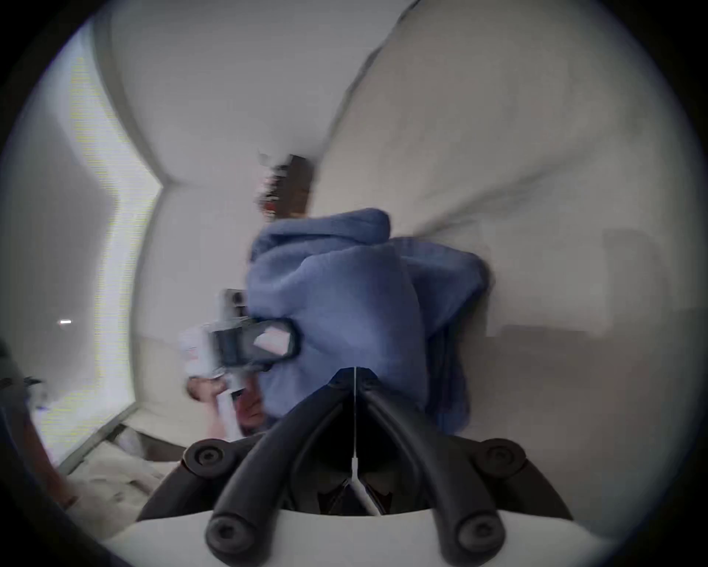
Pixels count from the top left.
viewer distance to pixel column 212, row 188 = 2.064 metres.
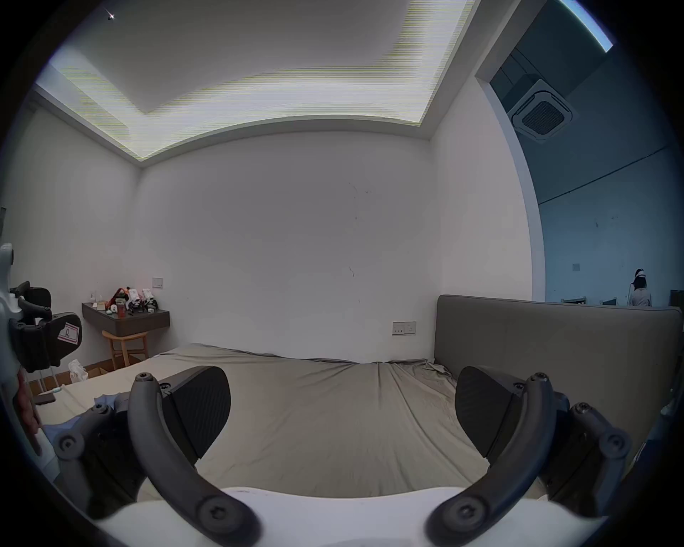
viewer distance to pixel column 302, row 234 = 1.440 metres.
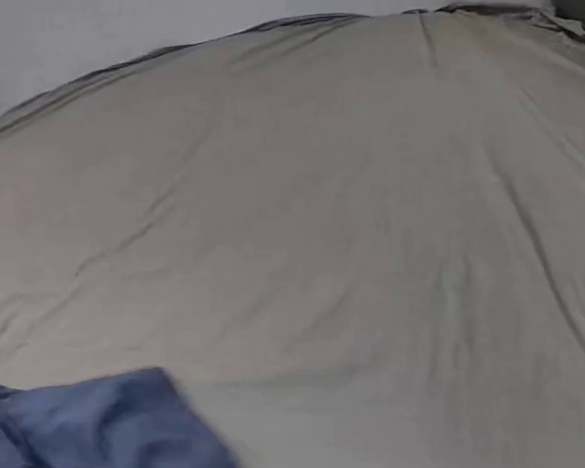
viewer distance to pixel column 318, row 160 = 0.574 metres.
